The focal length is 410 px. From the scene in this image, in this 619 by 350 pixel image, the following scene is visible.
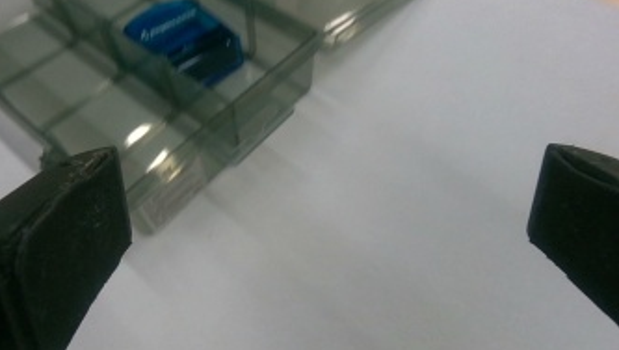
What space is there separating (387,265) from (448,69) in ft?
0.448

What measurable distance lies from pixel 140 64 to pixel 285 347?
16.7 cm

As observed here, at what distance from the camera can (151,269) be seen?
0.590 ft

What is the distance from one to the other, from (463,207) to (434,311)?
55 mm

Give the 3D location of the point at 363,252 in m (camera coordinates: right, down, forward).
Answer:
(0.025, 0.035, 0.187)

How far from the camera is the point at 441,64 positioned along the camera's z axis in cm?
25.5

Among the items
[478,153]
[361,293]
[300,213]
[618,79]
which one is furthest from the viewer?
[618,79]

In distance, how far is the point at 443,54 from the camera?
26.0 centimetres

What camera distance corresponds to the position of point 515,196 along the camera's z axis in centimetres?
20.3

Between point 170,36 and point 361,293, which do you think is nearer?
point 361,293

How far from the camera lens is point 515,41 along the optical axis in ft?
0.874

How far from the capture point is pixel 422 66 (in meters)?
0.254

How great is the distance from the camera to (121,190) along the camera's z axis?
0.259ft

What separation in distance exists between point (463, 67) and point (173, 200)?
190 mm

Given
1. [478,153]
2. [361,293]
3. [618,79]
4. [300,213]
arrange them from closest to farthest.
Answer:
[361,293], [300,213], [478,153], [618,79]

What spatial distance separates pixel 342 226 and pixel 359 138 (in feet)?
0.177

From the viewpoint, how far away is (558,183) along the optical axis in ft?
0.256

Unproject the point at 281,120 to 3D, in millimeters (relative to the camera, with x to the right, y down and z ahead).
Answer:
(-16, -31, 225)

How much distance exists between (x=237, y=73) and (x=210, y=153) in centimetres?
7.2

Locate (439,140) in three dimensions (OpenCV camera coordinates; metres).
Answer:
(0.071, -0.019, 0.223)

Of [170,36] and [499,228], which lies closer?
[499,228]

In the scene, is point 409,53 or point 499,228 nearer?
point 499,228

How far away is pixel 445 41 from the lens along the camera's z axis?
0.875 feet
